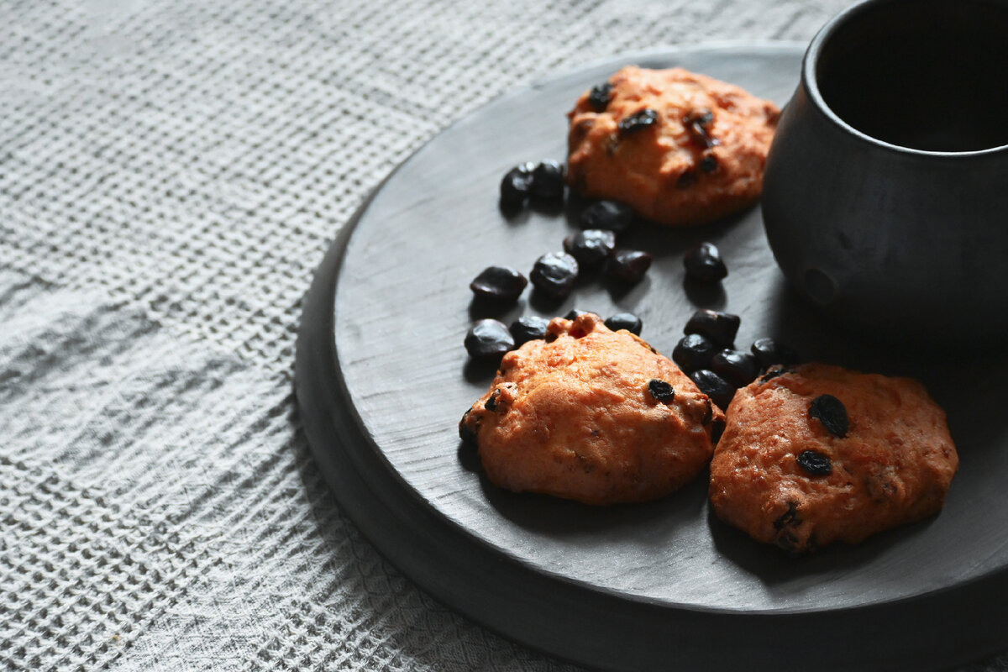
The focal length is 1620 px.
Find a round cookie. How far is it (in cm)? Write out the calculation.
Location: (591, 418)
Endpoints: (469, 410), (722, 422)
Size in the image = √((722 - 469)² + (422 - 410)²) = 253 px
Real size ≈ 6.3 cm
Distance from the camera = focal length · real size / size in the image = 1620 · 6.3 / 253 = 40.3 cm
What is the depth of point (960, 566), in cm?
37.9
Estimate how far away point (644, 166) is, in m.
0.472
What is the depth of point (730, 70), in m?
0.527
